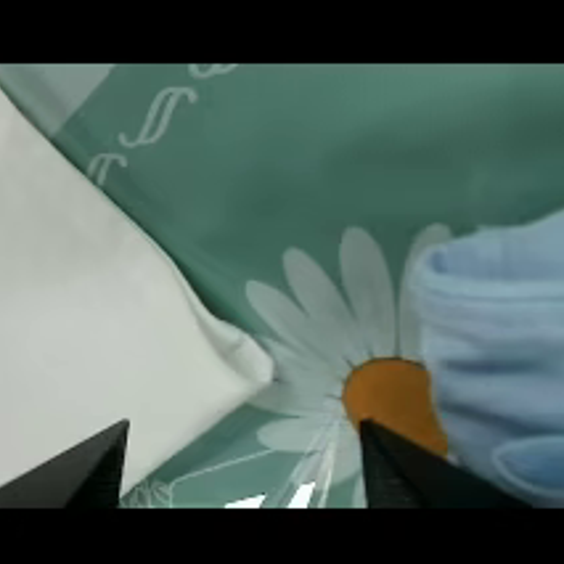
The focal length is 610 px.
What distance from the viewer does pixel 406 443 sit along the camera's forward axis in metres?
0.174

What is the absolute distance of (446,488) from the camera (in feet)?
0.468

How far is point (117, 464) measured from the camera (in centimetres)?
17.7

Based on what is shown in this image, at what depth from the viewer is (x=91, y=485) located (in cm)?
15.2

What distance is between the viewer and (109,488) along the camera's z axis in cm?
17.0

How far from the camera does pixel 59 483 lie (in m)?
0.138

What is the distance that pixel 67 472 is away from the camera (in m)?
0.145
